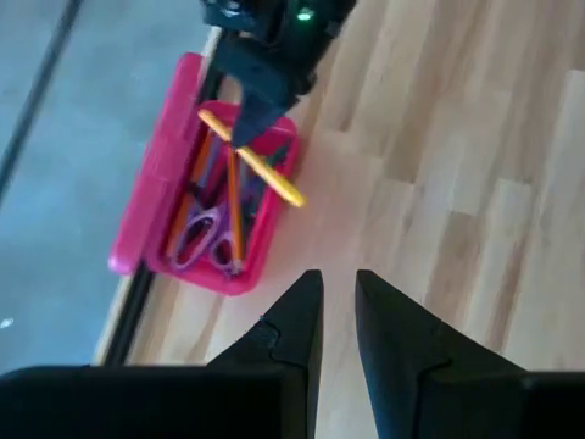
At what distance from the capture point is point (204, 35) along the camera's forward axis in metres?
1.576

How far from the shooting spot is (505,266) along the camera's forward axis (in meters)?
0.412

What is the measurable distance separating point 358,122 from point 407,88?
72 millimetres

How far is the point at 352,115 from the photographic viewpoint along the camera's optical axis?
1.591 ft

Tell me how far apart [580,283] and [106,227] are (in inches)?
58.34

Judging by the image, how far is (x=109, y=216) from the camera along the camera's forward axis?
4.928ft

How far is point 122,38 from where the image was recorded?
5.479 feet

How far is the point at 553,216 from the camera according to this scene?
411 mm

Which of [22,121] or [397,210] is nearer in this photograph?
[397,210]

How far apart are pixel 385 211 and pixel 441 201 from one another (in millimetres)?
63

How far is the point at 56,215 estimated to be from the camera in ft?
5.109

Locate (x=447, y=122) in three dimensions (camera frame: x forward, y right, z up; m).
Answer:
(0.457, 0.183, 0.114)

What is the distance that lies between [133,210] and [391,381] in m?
0.314

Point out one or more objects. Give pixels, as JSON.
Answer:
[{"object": "yellow pencil", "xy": [268, 171]}]

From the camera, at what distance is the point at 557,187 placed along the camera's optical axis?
41.5cm

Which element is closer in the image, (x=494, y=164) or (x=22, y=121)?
(x=494, y=164)

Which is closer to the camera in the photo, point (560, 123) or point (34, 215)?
point (560, 123)

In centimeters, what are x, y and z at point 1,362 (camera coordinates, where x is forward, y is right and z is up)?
(148.2, -107.3, -53.0)
